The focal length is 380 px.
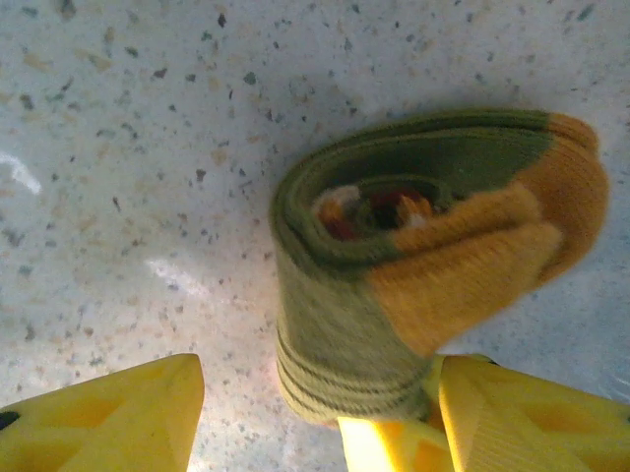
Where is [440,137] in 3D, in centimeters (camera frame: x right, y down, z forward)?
(3.6, -2.8, 10.9)

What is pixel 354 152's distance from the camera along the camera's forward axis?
0.345 feet

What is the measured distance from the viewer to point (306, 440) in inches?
7.61

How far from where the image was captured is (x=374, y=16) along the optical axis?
9.0cm

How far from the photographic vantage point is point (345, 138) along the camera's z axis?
0.345 feet

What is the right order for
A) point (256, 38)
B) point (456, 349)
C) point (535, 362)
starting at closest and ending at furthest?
point (256, 38), point (456, 349), point (535, 362)

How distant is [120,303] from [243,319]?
0.127 feet

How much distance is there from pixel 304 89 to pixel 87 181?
55 millimetres

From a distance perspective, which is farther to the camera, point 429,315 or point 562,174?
point 562,174

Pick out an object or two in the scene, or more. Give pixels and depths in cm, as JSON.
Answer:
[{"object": "olive-green sock", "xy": [394, 256], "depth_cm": 8.3}]

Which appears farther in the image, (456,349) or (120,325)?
(456,349)

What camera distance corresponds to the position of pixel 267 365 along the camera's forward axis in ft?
0.483

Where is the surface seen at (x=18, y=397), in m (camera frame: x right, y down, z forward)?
(-0.088, 0.048, 0.112)

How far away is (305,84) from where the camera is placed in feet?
0.304

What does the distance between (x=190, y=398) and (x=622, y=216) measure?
21.2cm

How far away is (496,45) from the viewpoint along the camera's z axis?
107 mm

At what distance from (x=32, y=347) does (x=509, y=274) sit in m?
0.124

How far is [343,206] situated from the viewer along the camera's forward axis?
0.100m
